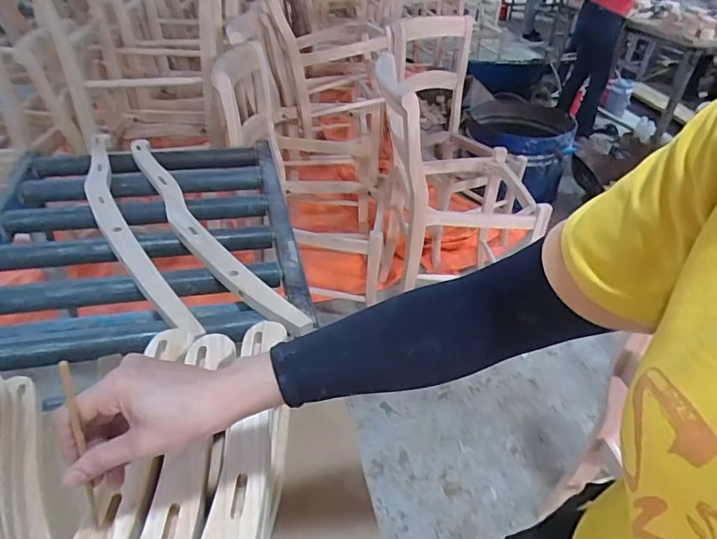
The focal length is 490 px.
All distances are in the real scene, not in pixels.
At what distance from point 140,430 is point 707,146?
385mm

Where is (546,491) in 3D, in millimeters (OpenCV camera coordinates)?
(536, 630, 1400)

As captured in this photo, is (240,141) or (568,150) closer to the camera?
(240,141)

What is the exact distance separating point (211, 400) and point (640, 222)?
0.303m

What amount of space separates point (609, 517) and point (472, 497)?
1.190 m

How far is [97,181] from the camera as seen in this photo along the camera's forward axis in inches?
48.02

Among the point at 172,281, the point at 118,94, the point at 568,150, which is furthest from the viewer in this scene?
the point at 568,150

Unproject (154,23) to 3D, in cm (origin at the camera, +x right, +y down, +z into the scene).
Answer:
(-95.6, -115.2, 230.6)

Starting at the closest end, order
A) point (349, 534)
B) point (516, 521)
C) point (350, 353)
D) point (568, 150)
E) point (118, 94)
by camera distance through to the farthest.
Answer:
1. point (350, 353)
2. point (349, 534)
3. point (516, 521)
4. point (118, 94)
5. point (568, 150)

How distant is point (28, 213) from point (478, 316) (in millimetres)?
1185

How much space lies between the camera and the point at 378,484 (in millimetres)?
1438

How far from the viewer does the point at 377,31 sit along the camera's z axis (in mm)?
2165

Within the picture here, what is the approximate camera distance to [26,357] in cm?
84.3

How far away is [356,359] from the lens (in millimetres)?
372

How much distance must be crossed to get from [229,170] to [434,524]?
1125 millimetres

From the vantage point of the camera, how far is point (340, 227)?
8.688ft

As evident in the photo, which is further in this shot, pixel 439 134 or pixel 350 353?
pixel 439 134

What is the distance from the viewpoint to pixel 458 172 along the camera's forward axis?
1941 mm

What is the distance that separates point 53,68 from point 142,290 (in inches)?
46.88

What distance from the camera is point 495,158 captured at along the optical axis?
1850mm

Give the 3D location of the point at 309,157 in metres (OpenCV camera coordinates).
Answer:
(-0.232, -0.532, 2.352)

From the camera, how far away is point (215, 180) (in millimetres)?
1360

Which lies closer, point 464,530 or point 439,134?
point 464,530
